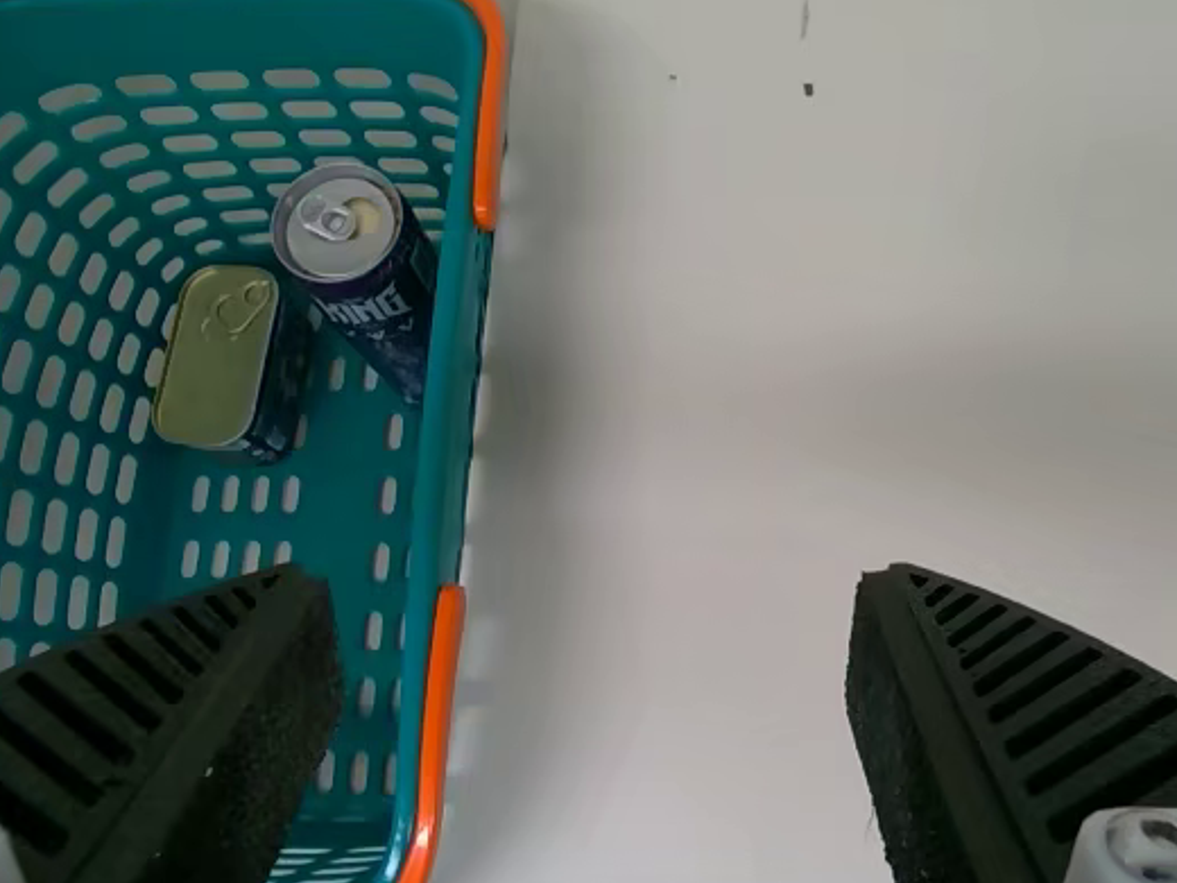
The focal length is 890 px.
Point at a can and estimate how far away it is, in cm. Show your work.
Pixel: (345, 229)
Endpoints: (326, 318), (426, 236)
Size in pixels = √((426 - 326)² + (318 - 236)²) = 129 px
Real size ≈ 5.4 cm
Depth = focal length × real size / size in pixels = 890 × 5.4 / 129 = 37.3 cm
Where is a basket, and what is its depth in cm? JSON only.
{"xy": [123, 127], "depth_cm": 41.6}
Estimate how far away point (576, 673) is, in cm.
32.2
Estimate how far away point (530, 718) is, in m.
0.319
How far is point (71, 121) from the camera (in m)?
0.404
